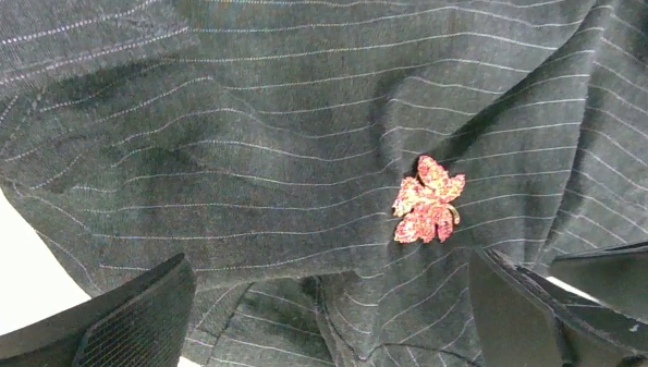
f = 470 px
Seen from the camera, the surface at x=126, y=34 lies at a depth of 14 cm.
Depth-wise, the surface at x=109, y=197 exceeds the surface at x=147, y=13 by 3 cm.
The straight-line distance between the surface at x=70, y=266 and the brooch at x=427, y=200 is 15 cm.
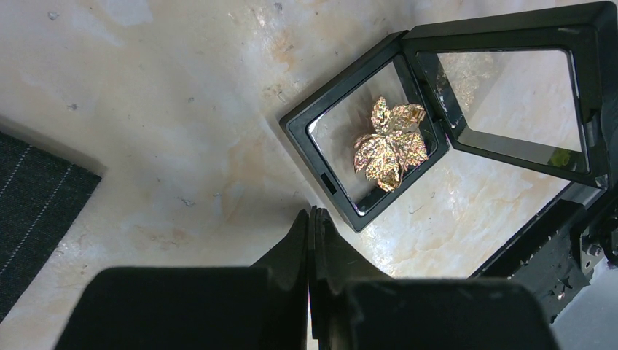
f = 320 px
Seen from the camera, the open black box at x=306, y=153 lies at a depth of 13 cm.
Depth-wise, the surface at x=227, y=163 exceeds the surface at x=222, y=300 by 10 cm.
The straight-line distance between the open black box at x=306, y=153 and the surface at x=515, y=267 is 24 cm.
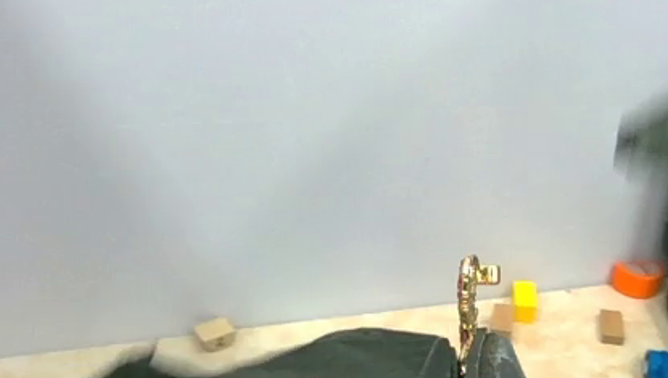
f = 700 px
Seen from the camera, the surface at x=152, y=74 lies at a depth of 66 cm.
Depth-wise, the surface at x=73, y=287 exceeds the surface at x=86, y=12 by 11 cm.
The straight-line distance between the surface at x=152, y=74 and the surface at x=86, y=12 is 7 cm.
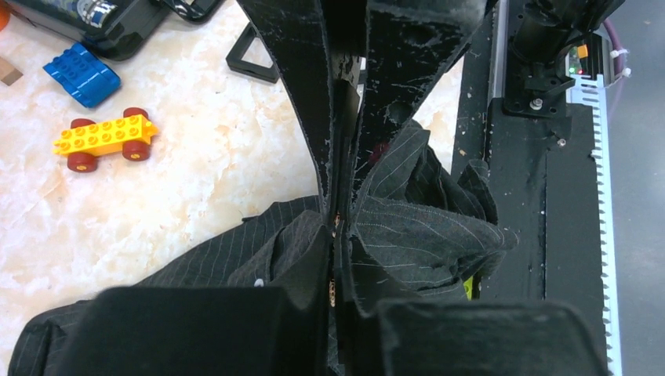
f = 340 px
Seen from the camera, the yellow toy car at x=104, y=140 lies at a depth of 38 cm.
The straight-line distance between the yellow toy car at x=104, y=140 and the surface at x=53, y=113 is 13 cm.
